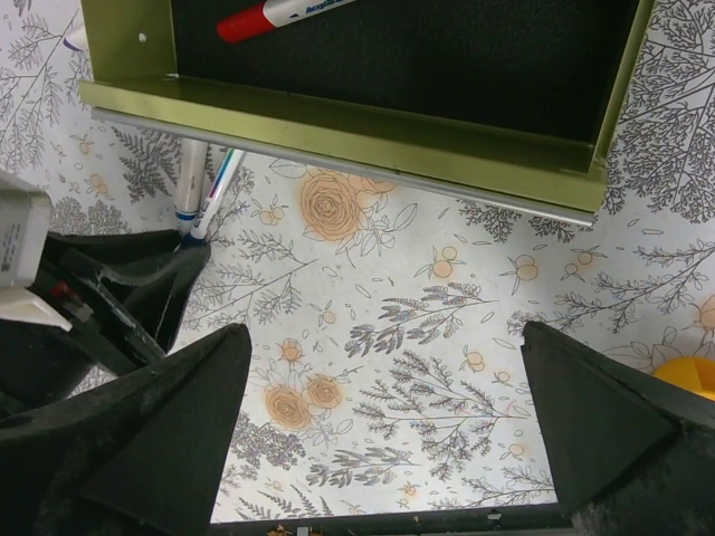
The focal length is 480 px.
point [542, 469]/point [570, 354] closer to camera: point [570, 354]
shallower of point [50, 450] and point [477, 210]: point [50, 450]
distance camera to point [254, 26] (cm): 24.5
